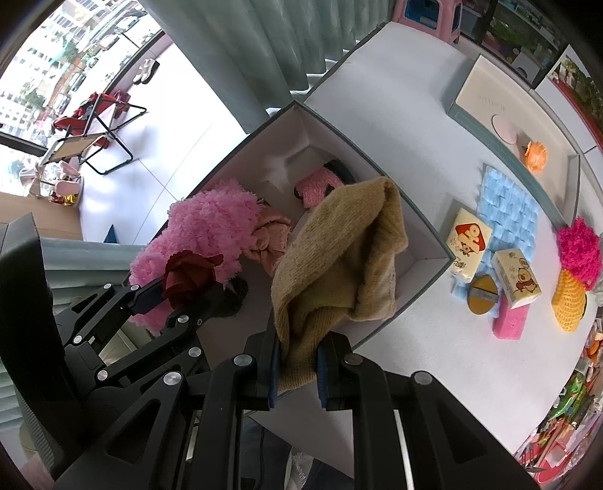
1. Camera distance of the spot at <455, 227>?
0.221 m
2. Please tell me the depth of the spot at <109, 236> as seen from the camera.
1.048 m
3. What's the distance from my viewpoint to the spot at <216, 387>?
0.060 m
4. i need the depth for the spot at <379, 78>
0.261 m
